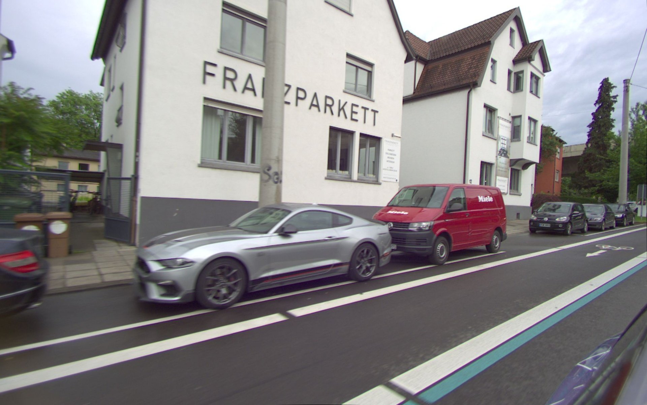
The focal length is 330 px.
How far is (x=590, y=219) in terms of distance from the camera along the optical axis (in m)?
17.0

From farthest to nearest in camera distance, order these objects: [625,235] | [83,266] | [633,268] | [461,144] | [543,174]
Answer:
1. [543,174]
2. [461,144]
3. [625,235]
4. [633,268]
5. [83,266]

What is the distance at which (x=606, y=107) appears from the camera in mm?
39800

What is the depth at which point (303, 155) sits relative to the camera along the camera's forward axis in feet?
37.6

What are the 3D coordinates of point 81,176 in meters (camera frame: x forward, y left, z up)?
(15.62, 11.10, 1.00)

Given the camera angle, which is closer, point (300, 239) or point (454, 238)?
point (300, 239)

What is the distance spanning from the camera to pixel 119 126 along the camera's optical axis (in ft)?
38.5

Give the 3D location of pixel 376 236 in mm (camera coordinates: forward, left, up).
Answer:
(6332, -1077, -693)

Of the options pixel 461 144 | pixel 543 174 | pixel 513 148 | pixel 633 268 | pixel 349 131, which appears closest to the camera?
pixel 633 268

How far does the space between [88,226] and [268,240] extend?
904 centimetres

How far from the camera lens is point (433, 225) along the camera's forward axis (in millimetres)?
7643

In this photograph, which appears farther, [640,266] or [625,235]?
[625,235]

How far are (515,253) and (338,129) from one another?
6.97 m

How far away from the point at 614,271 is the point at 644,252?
4.21 m

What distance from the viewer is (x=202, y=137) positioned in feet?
32.0

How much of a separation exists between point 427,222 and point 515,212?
17443 mm

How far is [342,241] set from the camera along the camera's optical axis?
5.84 m

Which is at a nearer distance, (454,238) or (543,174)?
(454,238)

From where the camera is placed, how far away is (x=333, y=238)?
5728 mm

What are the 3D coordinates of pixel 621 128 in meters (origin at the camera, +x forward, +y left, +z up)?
(31.86, -28.80, 6.43)

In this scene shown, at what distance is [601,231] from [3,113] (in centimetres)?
2380

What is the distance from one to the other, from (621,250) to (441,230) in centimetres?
721

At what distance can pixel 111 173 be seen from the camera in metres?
10.8
